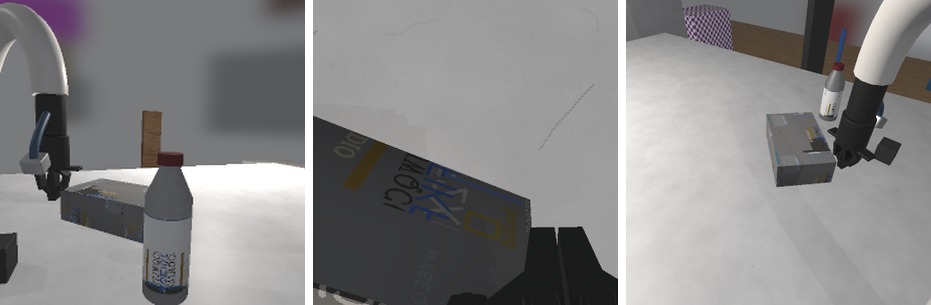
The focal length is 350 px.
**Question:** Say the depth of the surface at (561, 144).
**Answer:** around 13.4 centimetres

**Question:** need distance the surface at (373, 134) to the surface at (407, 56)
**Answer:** around 3.5 centimetres

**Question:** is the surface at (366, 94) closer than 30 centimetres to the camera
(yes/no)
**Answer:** yes

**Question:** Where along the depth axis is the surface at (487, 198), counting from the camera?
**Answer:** around 13.8 centimetres

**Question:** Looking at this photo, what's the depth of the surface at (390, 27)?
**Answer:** around 12.0 centimetres

